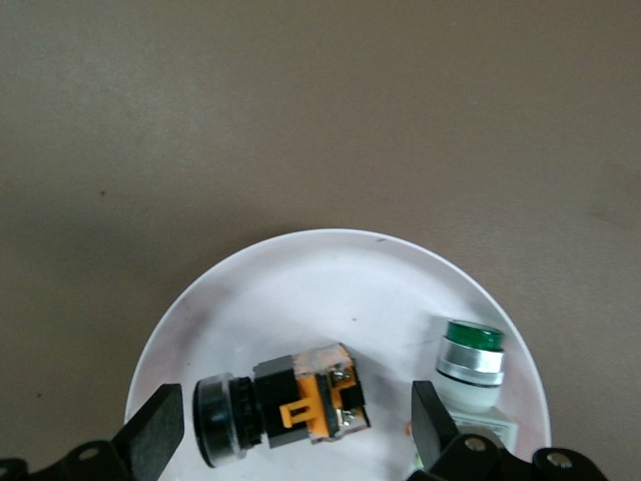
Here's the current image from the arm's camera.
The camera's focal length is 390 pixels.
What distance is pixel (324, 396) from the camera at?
Pixel (324, 396) sits about 6.0 inches away.

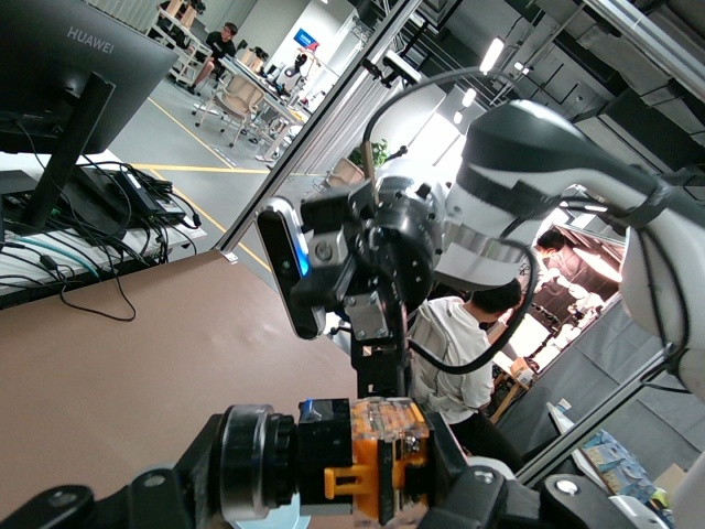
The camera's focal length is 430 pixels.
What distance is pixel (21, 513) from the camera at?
Pixel (21, 513) sits about 3.9 inches away.

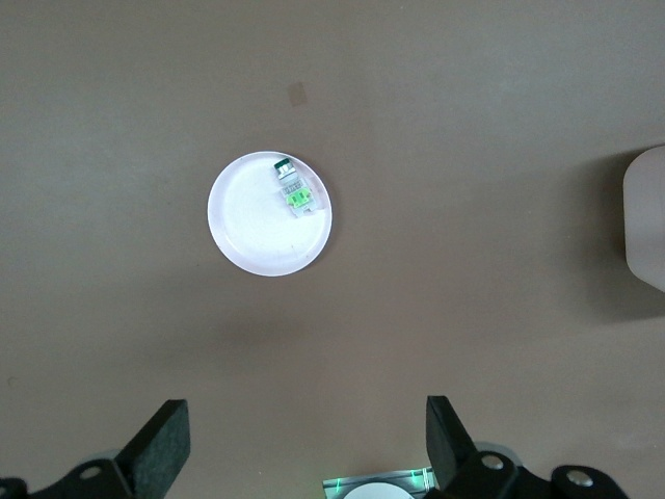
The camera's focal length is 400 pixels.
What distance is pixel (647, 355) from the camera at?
Pixel (647, 355) sits about 24.9 inches away.

